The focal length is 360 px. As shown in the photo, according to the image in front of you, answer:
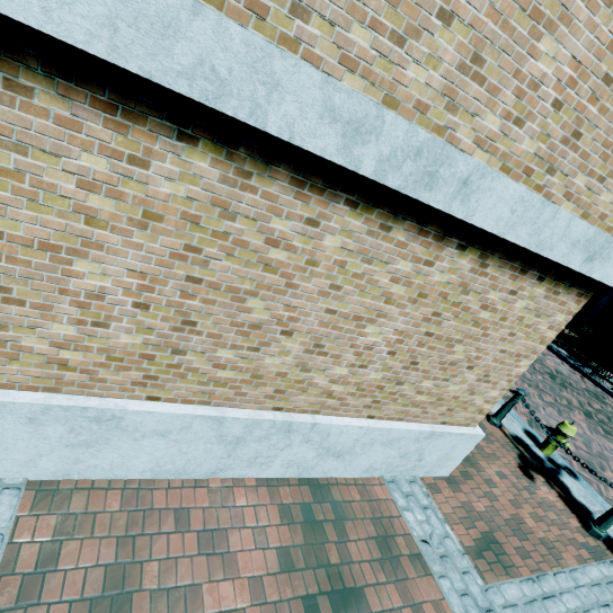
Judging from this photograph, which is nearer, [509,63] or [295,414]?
[509,63]

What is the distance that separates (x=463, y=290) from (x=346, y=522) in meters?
2.66

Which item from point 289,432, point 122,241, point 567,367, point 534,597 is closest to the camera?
point 122,241

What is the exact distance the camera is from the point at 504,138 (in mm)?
2651

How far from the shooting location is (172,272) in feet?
7.81

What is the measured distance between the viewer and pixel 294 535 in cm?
349

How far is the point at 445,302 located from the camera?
3.42m

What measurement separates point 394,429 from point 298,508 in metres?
1.34

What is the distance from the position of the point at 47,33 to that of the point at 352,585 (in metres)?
4.43

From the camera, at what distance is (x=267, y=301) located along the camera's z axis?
2.76 meters

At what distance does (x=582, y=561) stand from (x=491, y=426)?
231 centimetres

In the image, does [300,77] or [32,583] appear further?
[32,583]

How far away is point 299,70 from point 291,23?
0.77 feet

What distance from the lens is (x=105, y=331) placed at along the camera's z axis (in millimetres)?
2459

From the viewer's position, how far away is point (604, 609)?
447 centimetres

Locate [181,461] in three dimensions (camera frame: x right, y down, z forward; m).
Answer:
(-1.16, 1.43, 3.31)

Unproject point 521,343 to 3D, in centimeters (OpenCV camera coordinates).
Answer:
(236, 40, 417)

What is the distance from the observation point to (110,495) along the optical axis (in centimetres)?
303

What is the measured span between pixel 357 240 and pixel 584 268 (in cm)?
244

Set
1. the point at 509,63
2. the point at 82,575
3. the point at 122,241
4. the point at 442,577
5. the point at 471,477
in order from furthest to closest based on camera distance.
the point at 471,477, the point at 442,577, the point at 82,575, the point at 509,63, the point at 122,241

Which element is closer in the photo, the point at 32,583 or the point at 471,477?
the point at 32,583

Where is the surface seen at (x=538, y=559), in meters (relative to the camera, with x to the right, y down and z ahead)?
(2.81, 3.09, 4.69)

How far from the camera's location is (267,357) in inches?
121
